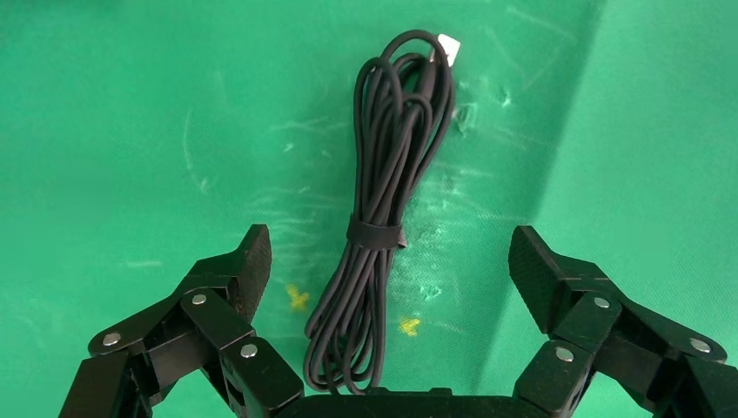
Prompt: From the camera, how far is the spot at [465, 266] (cm)? Return JSON.
Response: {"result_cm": 20.7}

Prompt: What depth does the camera see the spot at [391, 298] at (cm)? Return JSON.
Response: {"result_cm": 21.2}

Prompt: quick q: the spot at [199, 241] under 10 cm from the cam? Return JSON.
Response: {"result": false}

Prompt: Tell me the distance from the viewpoint to the spot at [536, 103]. Use cm. Return JSON.
Response: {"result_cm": 18.9}

Prompt: Estimate how far the spot at [391, 298] lies from the spot at [538, 205] in the physical scene. Use cm. Return JSON.
Response: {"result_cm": 9.3}

Prompt: Range to the spot at [693, 31] (cm)? Return JSON.
Response: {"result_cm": 18.3}

